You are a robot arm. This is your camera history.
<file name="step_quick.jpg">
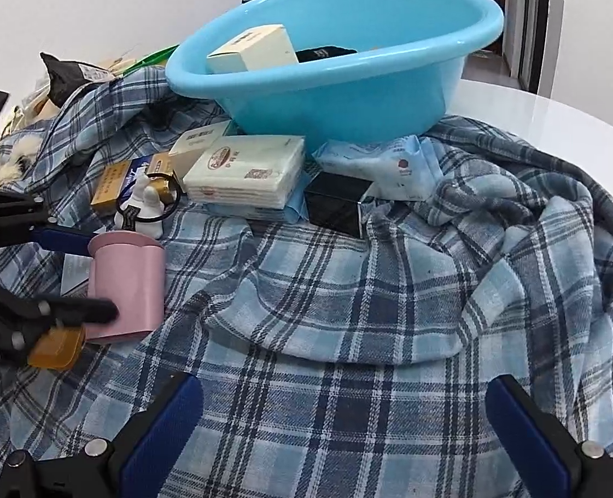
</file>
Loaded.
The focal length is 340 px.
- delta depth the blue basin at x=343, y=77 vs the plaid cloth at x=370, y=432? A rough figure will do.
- about 3 cm
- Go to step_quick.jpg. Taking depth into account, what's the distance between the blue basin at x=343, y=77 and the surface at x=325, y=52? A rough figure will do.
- about 23 cm
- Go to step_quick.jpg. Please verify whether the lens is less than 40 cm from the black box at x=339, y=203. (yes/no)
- yes
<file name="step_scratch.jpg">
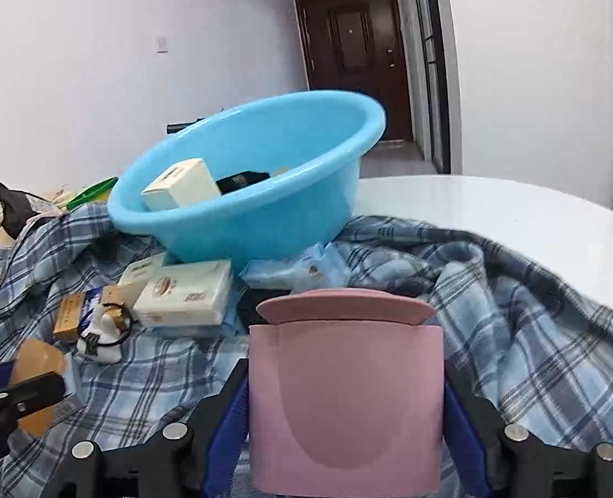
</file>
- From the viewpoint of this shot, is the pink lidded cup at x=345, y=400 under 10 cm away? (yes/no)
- yes
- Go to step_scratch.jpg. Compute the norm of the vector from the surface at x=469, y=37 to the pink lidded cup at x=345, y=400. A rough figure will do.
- about 162 cm
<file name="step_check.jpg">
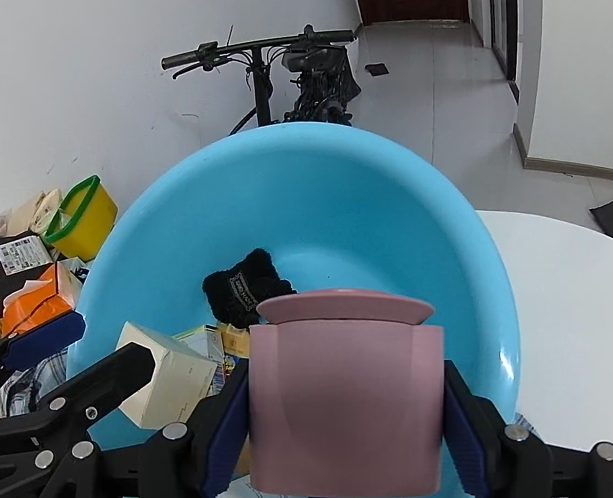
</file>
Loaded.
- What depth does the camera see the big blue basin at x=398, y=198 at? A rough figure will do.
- about 19 cm
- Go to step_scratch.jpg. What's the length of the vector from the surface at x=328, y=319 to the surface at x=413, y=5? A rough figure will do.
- about 346 cm
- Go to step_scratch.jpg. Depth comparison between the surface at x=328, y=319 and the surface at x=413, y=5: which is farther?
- the surface at x=413, y=5
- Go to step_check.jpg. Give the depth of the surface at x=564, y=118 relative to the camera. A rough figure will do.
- about 102 cm
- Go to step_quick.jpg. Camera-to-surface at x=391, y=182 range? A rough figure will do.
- about 21 cm
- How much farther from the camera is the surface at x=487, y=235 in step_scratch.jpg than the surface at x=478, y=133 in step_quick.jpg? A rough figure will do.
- 9 cm
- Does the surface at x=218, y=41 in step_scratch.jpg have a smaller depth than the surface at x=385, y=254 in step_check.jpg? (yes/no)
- no
